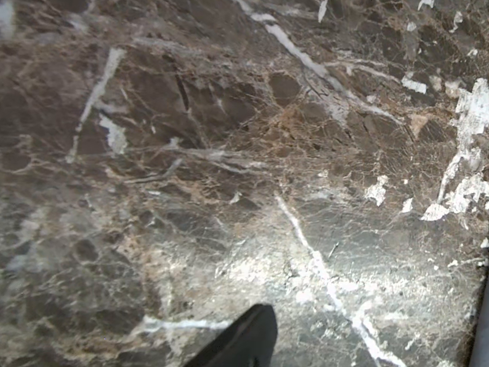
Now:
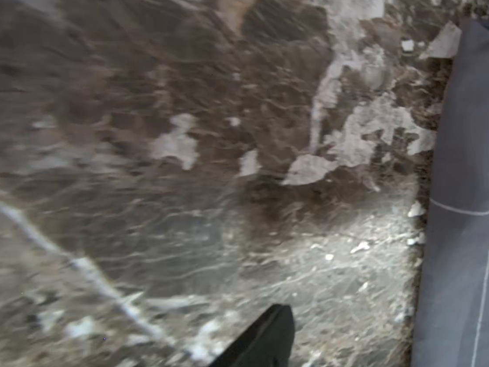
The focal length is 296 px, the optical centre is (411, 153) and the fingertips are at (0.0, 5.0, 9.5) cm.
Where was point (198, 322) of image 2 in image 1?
[360, 301]
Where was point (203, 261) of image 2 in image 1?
[373, 261]
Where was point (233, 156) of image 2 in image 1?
[400, 200]
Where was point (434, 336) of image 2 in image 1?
out of view
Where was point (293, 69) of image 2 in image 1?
[437, 156]
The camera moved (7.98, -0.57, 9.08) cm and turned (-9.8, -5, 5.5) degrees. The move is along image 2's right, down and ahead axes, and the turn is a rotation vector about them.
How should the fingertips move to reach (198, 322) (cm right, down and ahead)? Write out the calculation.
Same point in image 1: (360, 301)
Lens distortion: small
With the camera's turn undone = (360, 301) rotated by (9.8, 5, -5.5) degrees = (400, 244)
Disparity in x = 400 − 198 = 202 px
Pixels from centre = 400 − 411 = -11 px
Depth = (focal length × move right − pixels from centre × move ahead) / disparity = (296 × 7.98 − (-11) × 9.08) / 202 = (2362.08 − (-99.88)) / 202 = 2461.96 / 202 = 12.2 cm
Right of the camera ≈ -8.8 cm
Down from the camera ≈ 6.6 cm
Offset = (right, down, depth) − fingertips = (-8.8, 6.6, 12.2) − (0.0, 5.0, 9.5) = (-8.8, 1.6, 2.7) cm
Between the fingers? no
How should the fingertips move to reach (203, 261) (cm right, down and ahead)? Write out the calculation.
Same point in image 1: (373, 261)
Lens distortion: small
With the camera's turn undone = (373, 261) rotated by (9.8, 5, -5.5) degrees = (408, 208)
Disparity in x = 408 − 203 = 205 px
Pixels from centre = 408 − 411 = -3 px
Depth = (focal length × move right − pixels from centre × move ahead) / disparity = (296 × 7.98 − (-3) × 9.08) / 205 = (2362.08 − (-27.24)) / 205 = 2389.32 / 205 = 11.7 cm
Right of the camera ≈ -8.2 cm
Down from the camera ≈ 4.0 cm
Offset = (right, down, depth) − fingertips = (-8.2, 4.0, 11.7) − (0.0, 5.0, 9.5) = (-8.2, -1.0, 2.2) cm
Between the fingers? no
